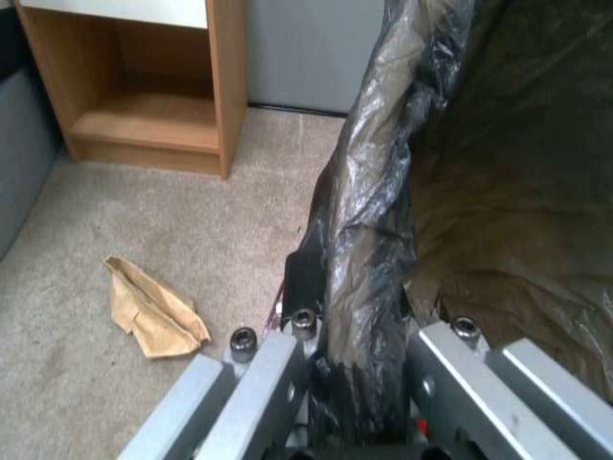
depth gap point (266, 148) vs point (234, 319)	34 cm
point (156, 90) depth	93 cm
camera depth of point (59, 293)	56 cm
